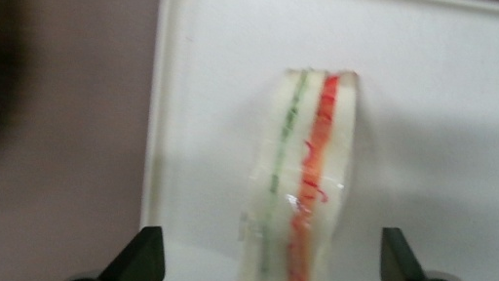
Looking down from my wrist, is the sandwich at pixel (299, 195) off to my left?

No

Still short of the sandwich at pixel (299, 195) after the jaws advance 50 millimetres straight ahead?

No

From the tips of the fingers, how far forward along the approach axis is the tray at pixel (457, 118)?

The tray at pixel (457, 118) is 83 millimetres ahead.

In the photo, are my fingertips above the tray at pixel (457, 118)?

No.

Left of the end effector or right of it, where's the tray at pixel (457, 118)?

Hmm, right.

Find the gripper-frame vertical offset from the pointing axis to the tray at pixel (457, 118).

Go 35 millimetres up.

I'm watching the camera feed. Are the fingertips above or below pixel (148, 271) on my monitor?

The fingertips appear above pixel (148, 271) in the image.

